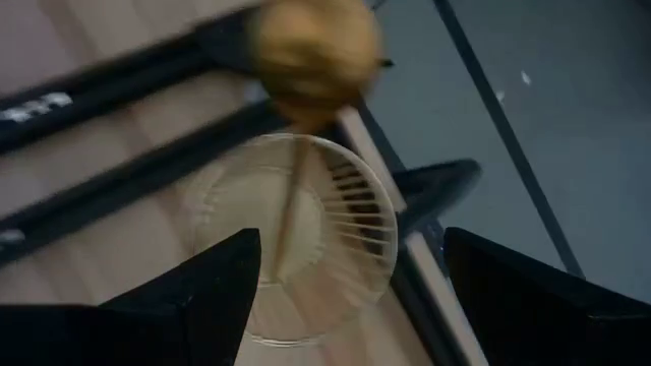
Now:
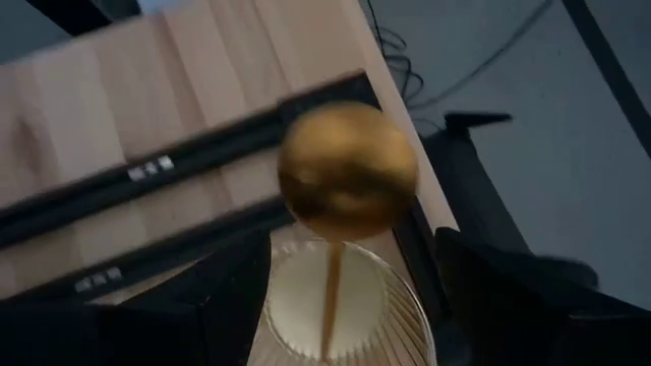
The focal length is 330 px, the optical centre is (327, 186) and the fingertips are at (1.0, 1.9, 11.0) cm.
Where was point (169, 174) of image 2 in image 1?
[67, 111]
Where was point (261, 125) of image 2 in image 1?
[175, 55]
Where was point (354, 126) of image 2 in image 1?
[320, 14]
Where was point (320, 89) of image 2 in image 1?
[232, 15]
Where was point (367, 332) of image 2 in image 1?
[313, 242]
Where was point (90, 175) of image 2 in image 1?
out of view
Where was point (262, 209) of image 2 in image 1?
[187, 144]
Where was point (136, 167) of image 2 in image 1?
[17, 106]
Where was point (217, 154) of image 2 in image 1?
[127, 86]
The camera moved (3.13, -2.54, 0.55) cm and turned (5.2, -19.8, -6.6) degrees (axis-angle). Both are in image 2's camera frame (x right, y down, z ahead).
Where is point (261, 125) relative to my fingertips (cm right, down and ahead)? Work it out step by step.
Match in image 1: (175, 55)
Lens distortion: small
With the camera's turn undone = (175, 55) rotated by (-5.2, 19.8, 6.6) degrees = (313, 89)
Shift in x = 313 − 261 = 52 px
Pixels from centre = 313 − 327 = -14 px
Depth = (focal length × move right − pixels from centre × move ahead) ÷ shift = (330 × 3.13 − (-14) × 0.55) ÷ 52 = (1032.9 − (-7.7)) ÷ 52 = 1040.6 ÷ 52 = 20.0 cm
Right of the camera = (x − centre x) × depth ÷ focal length = (261 − 327) × 20.0 ÷ 330 = -4.0 cm
Down from the camera = (y − centre y) × depth ÷ focal length = (125 − 186) × 20.0 ÷ 330 = -3.7 cm
From the fingertips = (right, down, depth) − fingertips = (-4.0, -3.7, 20.0) − (1.0, 1.9, 11.0) = (-5.0, -5.6, 9.0) cm
Between the fingers? no
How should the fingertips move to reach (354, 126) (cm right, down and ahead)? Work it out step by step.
Match in image 1: (320, 14)
Lens distortion: small
With the camera's turn undone = (320, 14) rotated by (-5.2, 19.8, 6.6) degrees = (455, 48)
Shift in x = 455 − 354 = 101 px
Pixels from centre = 455 − 327 = 128 px
Depth = (focal length × move right − pixels from centre × move ahead) ÷ shift = (330 × 3.13 − 128 × 0.55) ÷ 101 = (1032.9 − 70.4) ÷ 101 = 962.5 ÷ 101 = 9.5 cm
Right of the camera = (x − centre x) × depth ÷ focal length = (354 − 327) × 9.5 ÷ 330 = 0.8 cm
Down from the camera = (y − centre y) × depth ÷ focal length = (126 − 186) × 9.5 ÷ 330 = -1.7 cm
From the fingertips = (right, down, depth) − fingertips = (0.8, -1.7, 9.5) − (1.0, 1.9, 11.0) = (-0.2, -3.6, -1.5) cm
Between the fingers? no
